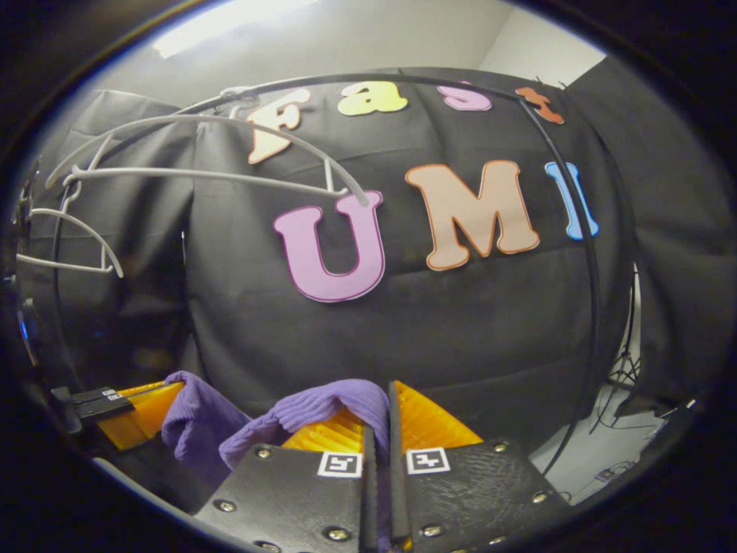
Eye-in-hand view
The depth of the spot at pixel (371, 278) is 60.4cm.
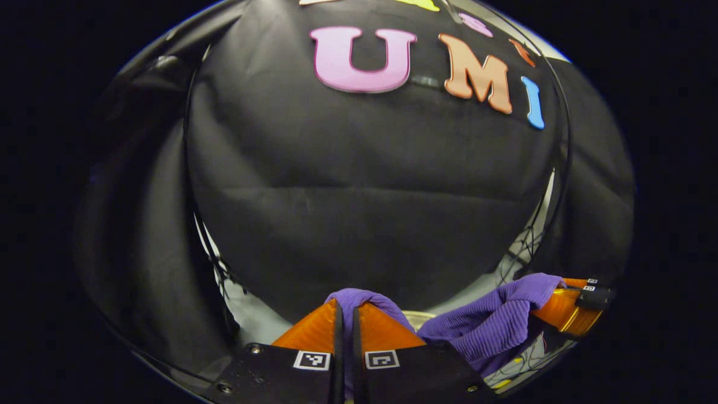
The depth of the spot at pixel (266, 74) is 33.8cm.
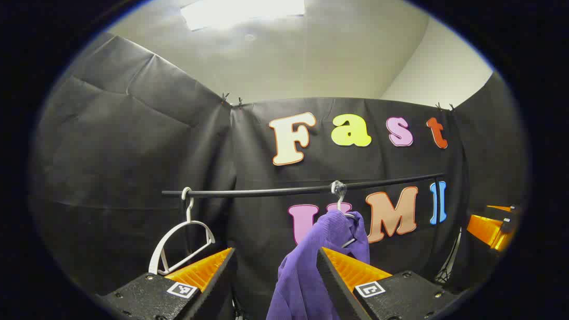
The depth of the spot at pixel (205, 200) is 62.6cm.
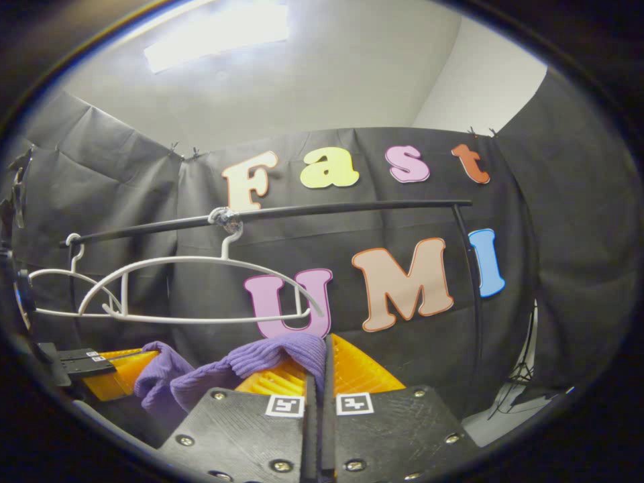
The depth of the spot at pixel (497, 202) is 73.9cm.
